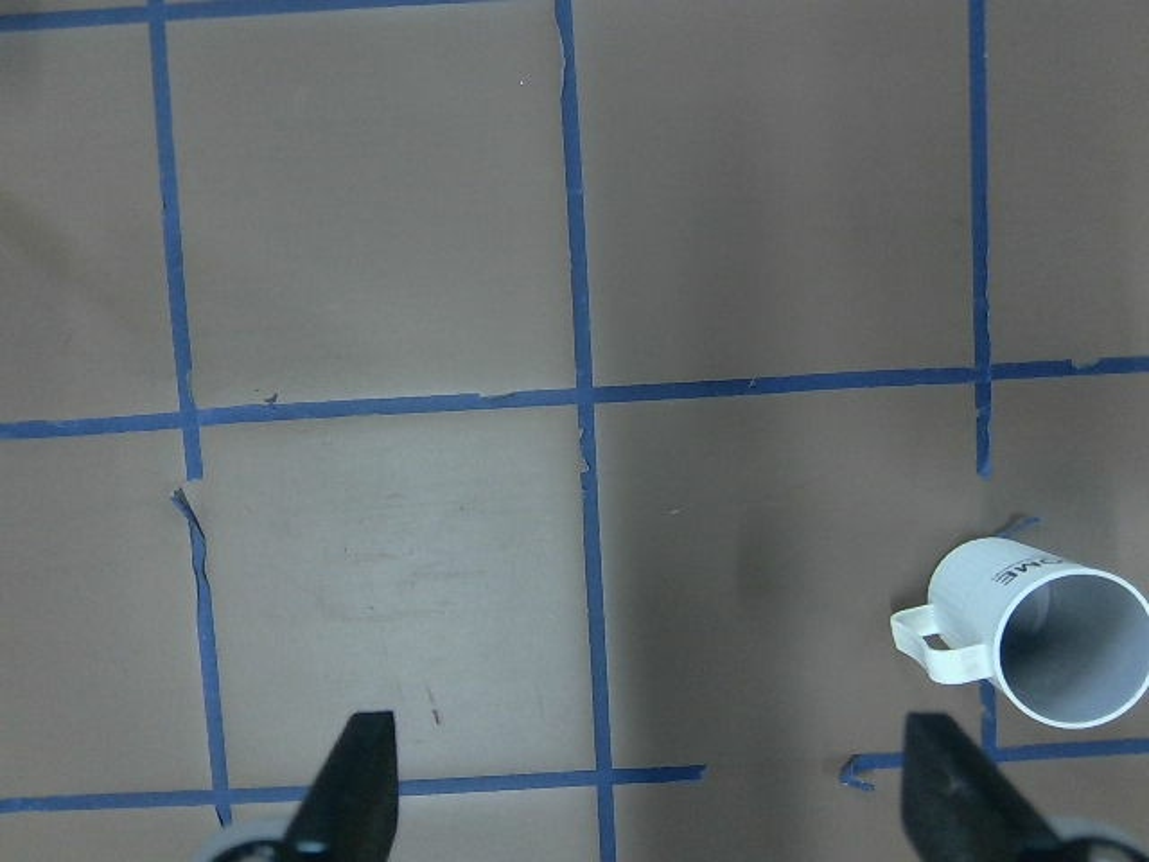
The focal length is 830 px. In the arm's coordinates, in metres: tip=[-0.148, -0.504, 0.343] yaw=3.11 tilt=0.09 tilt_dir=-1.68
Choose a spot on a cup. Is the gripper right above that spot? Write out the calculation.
Cup: at (1047, 627)
Going straight down, the gripper lands at: (601, 515)
Offset right in the image: about 0.266 m
Offset up in the image: about -0.072 m
Image right, in the arm's axes = (cos(yaw), sin(yaw)) = (cos(3.11), sin(3.11)) = (-1.000, 0.032)
Image up, in the arm's axes = (-sin(yaw), cos(yaw)) = (-0.032, -1.000)
Move = offset right * image right + offset up * image up = 0.266 * (-1.000, 0.032) + (-0.072) * (-0.032, -1.000) = (-0.264, 0.081) m
Goal = tip + move = (-0.148, -0.504) + (-0.264, 0.081) = (-0.412, -0.423) m
Length of the move = sqrt((-0.264)^2 + 0.081^2) = 0.276 m
Lined up (within 0.02 m)? 0.276 >= 0.02, so no
